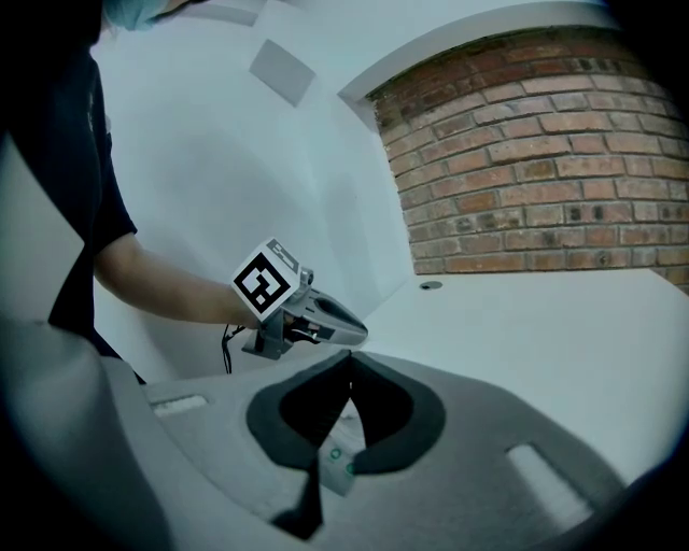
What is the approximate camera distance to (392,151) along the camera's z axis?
47.6 centimetres

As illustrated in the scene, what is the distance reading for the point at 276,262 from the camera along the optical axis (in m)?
0.167

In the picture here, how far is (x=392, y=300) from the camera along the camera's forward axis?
0.439 m

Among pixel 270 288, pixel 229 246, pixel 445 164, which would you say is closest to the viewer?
pixel 270 288

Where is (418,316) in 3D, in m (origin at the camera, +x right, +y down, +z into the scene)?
(0.153, 0.094, 0.328)

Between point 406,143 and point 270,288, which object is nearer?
point 270,288

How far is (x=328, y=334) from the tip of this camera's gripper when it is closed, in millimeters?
104

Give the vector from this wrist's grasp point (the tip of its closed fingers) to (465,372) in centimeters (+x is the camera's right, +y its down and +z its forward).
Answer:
(16.1, 7.7, 5.9)

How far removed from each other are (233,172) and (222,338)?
418mm

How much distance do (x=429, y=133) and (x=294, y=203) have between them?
1.540 feet

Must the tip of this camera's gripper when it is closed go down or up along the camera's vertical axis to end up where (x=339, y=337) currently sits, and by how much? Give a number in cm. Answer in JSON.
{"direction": "down", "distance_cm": 3.4}

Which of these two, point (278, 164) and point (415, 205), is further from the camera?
point (415, 205)

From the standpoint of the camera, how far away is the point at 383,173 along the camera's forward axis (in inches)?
19.32

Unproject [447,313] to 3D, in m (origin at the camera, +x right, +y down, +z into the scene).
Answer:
(0.208, 0.084, 0.303)

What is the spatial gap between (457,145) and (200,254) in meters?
0.723

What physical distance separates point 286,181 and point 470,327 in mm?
577

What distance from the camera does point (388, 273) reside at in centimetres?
49.0

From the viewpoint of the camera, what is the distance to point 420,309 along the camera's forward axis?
354 millimetres

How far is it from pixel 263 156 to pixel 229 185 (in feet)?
0.446

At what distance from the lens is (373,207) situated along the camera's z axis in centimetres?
45.1

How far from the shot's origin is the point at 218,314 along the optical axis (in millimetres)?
179

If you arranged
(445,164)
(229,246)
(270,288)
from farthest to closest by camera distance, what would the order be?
(445,164) > (229,246) > (270,288)

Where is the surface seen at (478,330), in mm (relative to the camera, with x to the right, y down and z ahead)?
(223, 98, 224)

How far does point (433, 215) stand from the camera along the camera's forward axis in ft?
1.534

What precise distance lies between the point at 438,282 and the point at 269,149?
65.0 centimetres

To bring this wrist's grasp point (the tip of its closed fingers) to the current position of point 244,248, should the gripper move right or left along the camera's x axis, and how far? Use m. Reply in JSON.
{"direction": "left", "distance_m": 0.247}

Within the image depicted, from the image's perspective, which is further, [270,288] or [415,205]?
[415,205]
